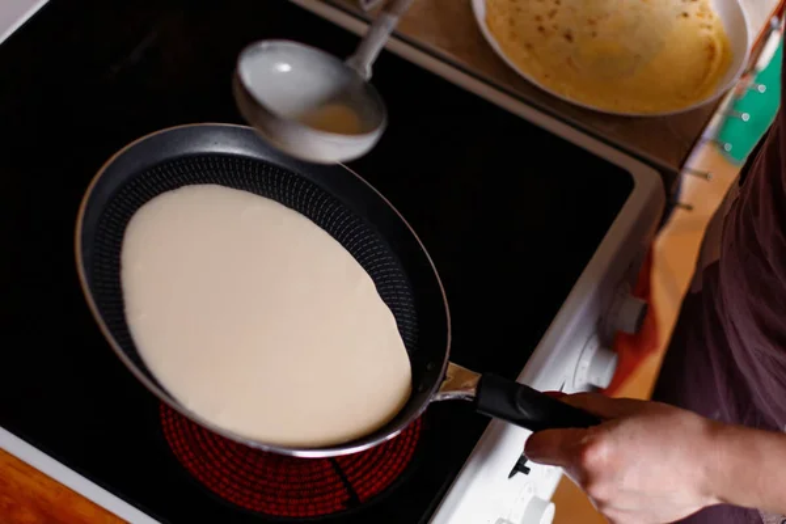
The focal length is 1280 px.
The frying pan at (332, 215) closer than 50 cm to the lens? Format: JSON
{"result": false}

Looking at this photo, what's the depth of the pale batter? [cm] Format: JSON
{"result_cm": 80.5}

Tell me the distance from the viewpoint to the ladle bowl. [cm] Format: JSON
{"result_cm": 79.8}

